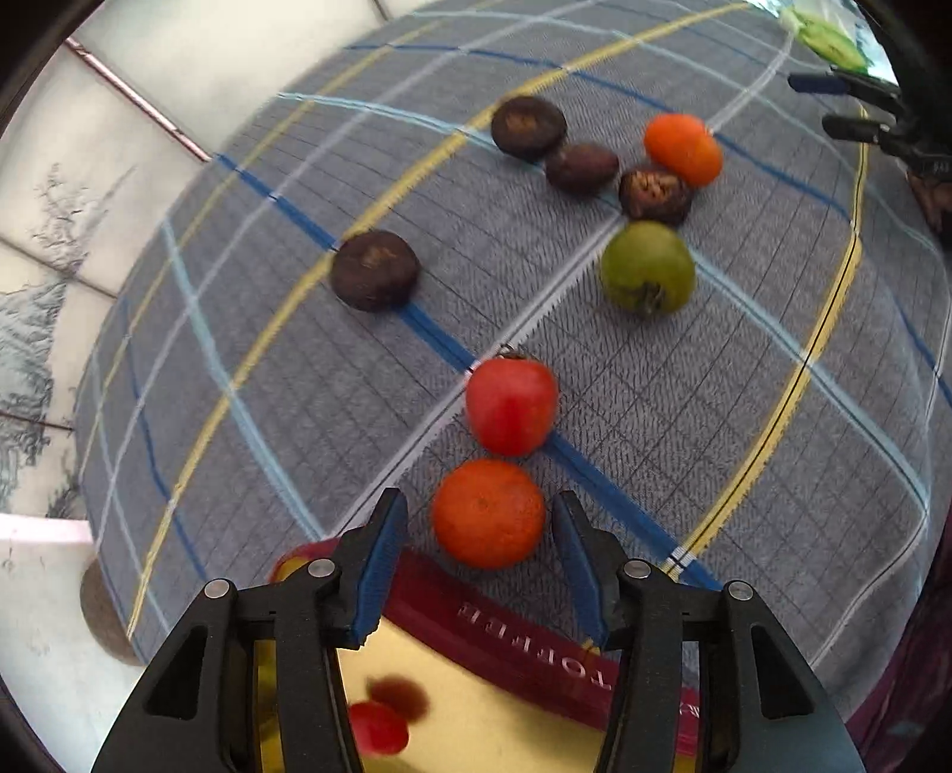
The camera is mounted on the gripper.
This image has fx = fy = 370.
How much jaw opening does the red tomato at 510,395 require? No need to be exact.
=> 3 centimetres
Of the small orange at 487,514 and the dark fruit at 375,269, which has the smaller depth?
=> the small orange
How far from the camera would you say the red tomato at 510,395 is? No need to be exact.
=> 11 centimetres
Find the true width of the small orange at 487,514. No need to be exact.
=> 4 centimetres
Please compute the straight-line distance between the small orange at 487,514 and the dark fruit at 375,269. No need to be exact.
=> 10 centimetres
